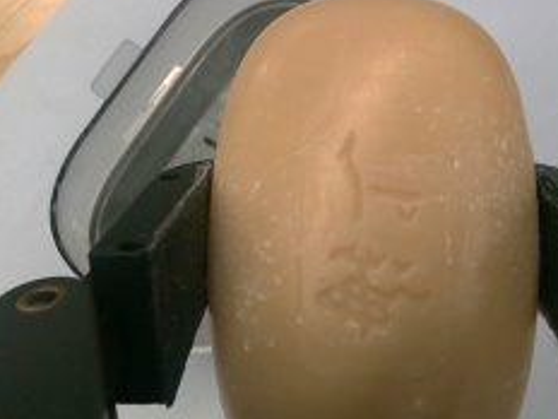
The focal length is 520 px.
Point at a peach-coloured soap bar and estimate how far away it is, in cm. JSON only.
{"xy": [374, 237], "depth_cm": 8.2}
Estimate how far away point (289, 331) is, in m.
0.082
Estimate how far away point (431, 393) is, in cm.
8.2
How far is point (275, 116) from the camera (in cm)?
9.0
